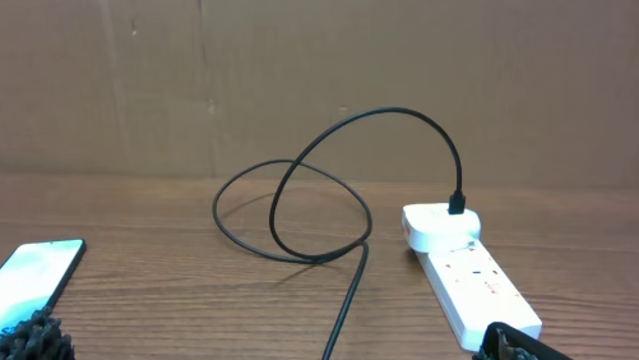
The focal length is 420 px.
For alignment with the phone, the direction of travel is left.
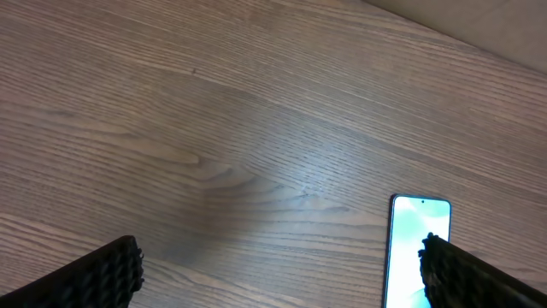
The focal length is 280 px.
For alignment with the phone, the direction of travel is right.
